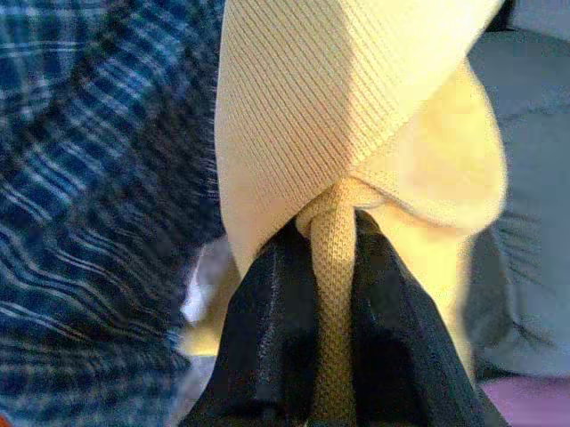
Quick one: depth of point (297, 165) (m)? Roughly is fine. About 0.07 m.
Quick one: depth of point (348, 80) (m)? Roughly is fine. About 0.06 m.
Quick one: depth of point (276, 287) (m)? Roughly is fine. About 0.06 m.
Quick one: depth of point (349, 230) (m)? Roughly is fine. About 0.07 m.
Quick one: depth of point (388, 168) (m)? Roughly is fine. About 0.08 m.
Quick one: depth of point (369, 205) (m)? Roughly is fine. About 0.08 m.
